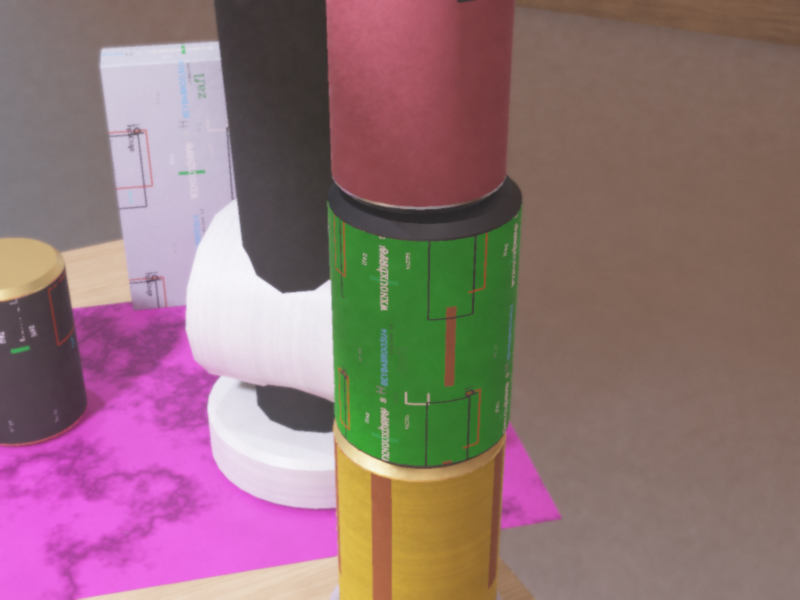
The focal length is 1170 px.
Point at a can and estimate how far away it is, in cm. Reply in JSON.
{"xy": [417, 527], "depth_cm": 48.4}
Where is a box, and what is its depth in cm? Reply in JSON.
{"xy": [166, 160], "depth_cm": 80.5}
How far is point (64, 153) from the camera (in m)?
2.82
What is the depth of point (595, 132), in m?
2.94
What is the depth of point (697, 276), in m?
2.30
